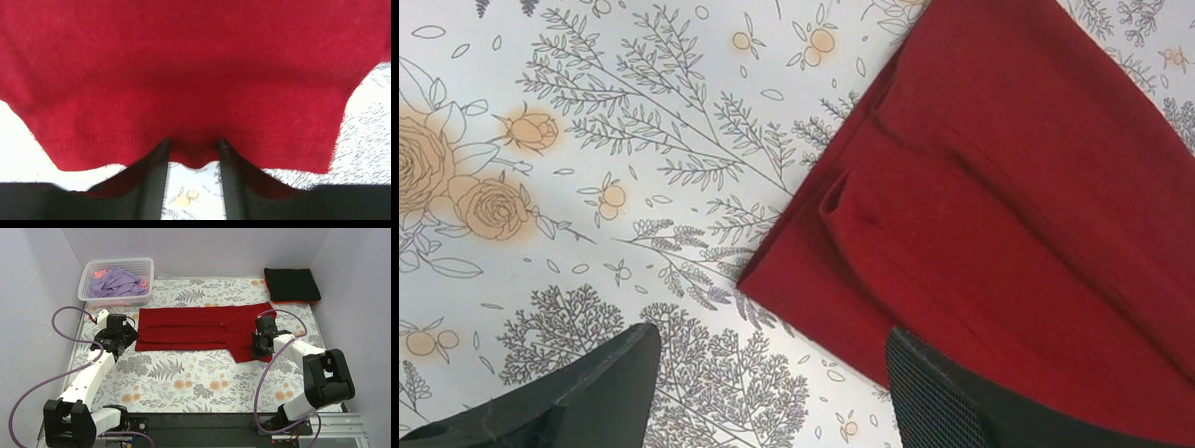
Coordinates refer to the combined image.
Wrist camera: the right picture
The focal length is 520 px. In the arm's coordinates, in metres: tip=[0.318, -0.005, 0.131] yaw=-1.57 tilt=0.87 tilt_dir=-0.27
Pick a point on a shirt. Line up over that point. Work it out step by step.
Shirt: pixel (1022, 177)
Where the gripper would land: (700, 300)
Gap right in the picture ≈ 0.177 m
Gap up in the picture ≈ 0.066 m
Picture right, in the arm's axes = (cos(yaw), sin(yaw)) = (cos(-1.57), sin(-1.57)) = (0.001, -1.000)
Picture up, in the arm's axes = (-sin(yaw), cos(yaw)) = (1.000, 0.001)
Move = gap right · picture right + gap up · picture up = 0.177 · (0.001, -1.000) + 0.066 · (1.000, 0.001) = (0.066, -0.177) m
Target = tip + move = (0.318, -0.005) + (0.066, -0.177) = (0.384, -0.182) m
Length of the move = √(0.066² + (-0.177)²) = 0.189 m
Lined up to begin with (within 0.02 m)? 0.189 ≥ 0.02, so no
